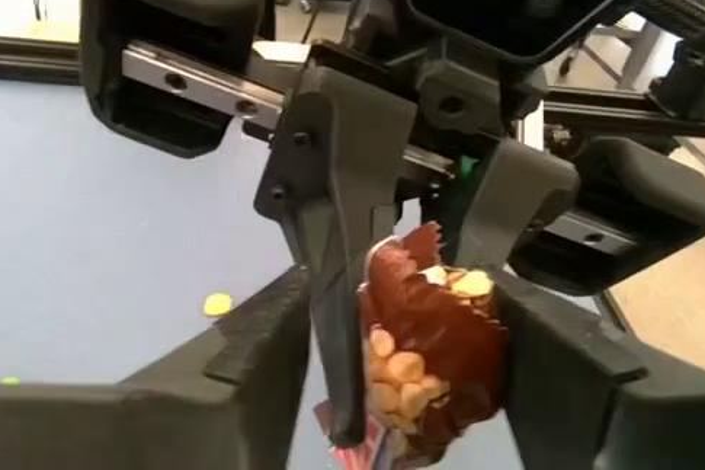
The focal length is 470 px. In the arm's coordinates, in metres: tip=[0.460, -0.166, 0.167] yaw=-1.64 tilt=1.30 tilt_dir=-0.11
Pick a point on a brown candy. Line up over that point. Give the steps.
Brown candy: at (426, 342)
Where the gripper would land: (393, 294)
Error right in the picture ≈ 0.002 m
Error up in the picture ≈ -0.021 m
Picture right, in the arm's axes = (cos(yaw), sin(yaw)) = (cos(-1.64), sin(-1.64)) = (-0.069, -0.998)
Picture up, in the arm's axes = (-sin(yaw), cos(yaw)) = (0.998, -0.069)
Move = error right × picture right + error up × picture up = 0.002 × (-0.069, -0.998) + (-0.021) × (0.998, -0.069) = (-0.021, -0.001) m
Target = tip + move = (0.460, -0.166) + (-0.021, -0.001) = (0.439, -0.167) m
Length of the move = √((-0.021)² + (-0.001)²) = 0.021 m
Already lined up (within 0.02 m)? 0.021 ≥ 0.02, so no
